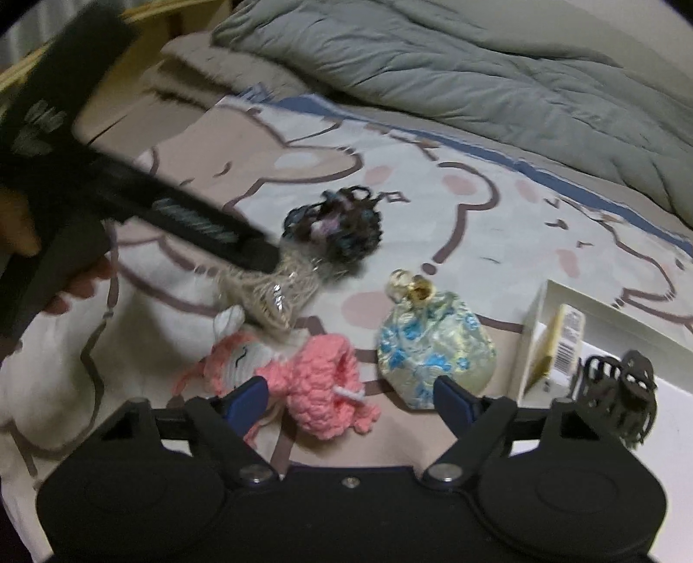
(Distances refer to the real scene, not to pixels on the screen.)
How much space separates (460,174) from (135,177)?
1.281 feet

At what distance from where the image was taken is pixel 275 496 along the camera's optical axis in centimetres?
4.9

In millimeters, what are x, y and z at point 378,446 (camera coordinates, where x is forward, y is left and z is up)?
(195, -17, -95)

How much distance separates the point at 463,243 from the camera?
0.32 metres

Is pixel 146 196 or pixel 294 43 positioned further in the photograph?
pixel 294 43

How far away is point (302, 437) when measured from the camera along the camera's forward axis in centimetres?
19.8

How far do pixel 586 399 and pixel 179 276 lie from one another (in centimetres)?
37.6

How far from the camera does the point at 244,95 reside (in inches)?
20.81

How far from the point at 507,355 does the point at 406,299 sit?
0.10 metres

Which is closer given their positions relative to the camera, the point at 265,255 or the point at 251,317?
the point at 265,255

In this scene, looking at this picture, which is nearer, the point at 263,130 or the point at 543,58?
the point at 263,130

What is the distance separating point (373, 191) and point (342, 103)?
0.40 m

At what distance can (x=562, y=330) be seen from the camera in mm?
192

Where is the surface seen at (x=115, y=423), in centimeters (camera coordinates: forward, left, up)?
(6.5, 6.4, -3.3)

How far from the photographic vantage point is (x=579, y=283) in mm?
288

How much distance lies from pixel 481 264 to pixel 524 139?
40.2cm

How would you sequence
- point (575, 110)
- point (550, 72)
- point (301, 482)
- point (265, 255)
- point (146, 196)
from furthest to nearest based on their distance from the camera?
point (550, 72) > point (575, 110) > point (265, 255) > point (146, 196) > point (301, 482)

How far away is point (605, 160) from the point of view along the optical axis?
45.3 centimetres

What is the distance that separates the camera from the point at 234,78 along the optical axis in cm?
52.7

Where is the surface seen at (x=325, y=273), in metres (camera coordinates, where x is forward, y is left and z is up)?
(0.268, 0.023, 0.023)

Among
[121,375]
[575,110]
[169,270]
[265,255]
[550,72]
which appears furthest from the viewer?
[550,72]

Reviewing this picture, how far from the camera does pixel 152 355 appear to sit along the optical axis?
0.752 feet

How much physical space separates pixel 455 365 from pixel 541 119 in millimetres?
565
